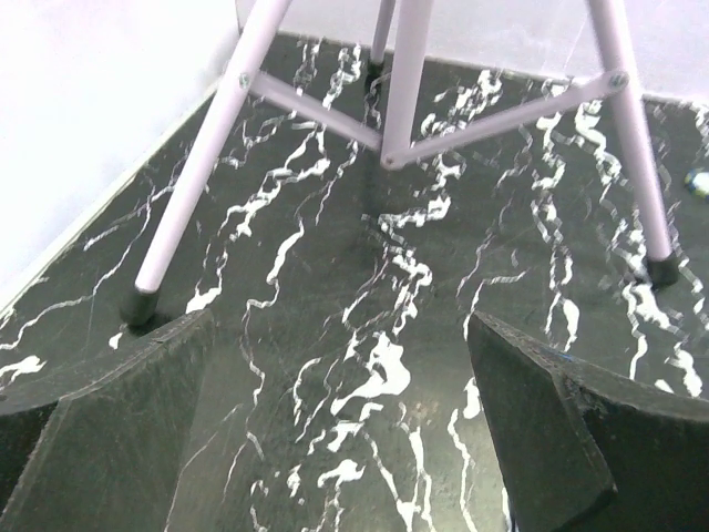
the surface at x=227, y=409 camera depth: 9.3 in
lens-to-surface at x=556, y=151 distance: 15.8 in
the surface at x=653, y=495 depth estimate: 2.5 in
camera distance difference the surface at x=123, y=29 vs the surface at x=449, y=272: 1.9 in
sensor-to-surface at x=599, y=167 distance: 15.3 in
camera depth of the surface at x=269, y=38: 8.1 in
